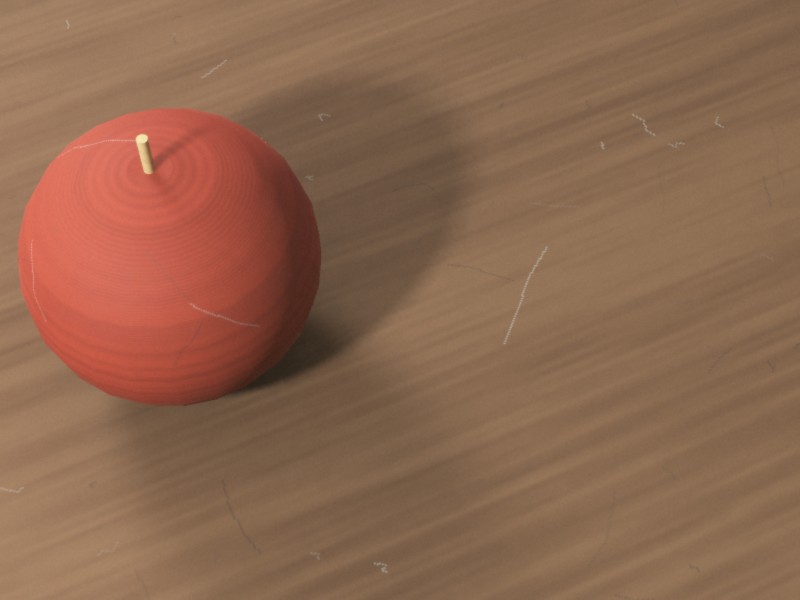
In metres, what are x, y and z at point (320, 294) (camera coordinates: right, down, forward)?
(-0.020, -0.001, 0.396)

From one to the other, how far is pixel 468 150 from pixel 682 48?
7.1 cm

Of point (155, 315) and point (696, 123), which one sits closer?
point (155, 315)

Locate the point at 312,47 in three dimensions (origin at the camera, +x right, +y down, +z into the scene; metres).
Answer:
(-0.025, -0.072, 0.445)

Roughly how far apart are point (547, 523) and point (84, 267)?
119 millimetres

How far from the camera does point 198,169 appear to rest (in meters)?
0.339

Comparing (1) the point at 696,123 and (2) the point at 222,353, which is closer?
(2) the point at 222,353

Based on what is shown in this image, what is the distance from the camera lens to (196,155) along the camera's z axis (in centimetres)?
34.1

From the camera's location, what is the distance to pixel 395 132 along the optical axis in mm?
426

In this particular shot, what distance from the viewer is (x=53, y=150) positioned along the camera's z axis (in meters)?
0.426

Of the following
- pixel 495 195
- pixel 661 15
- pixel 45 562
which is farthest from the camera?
pixel 661 15

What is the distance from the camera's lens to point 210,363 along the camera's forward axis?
34.2 cm

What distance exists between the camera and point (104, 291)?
1.091 feet

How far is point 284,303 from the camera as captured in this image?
0.347m

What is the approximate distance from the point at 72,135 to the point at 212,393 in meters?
0.111

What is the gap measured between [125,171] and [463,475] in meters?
0.105

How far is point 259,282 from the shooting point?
0.339 meters

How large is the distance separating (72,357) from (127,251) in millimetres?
32

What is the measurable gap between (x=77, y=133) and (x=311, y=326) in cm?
9.3

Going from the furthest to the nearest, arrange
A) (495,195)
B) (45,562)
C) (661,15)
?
(661,15) → (495,195) → (45,562)

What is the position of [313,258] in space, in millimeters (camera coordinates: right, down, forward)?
(-20, -9, 355)

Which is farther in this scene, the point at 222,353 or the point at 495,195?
the point at 495,195

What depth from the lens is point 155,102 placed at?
435mm
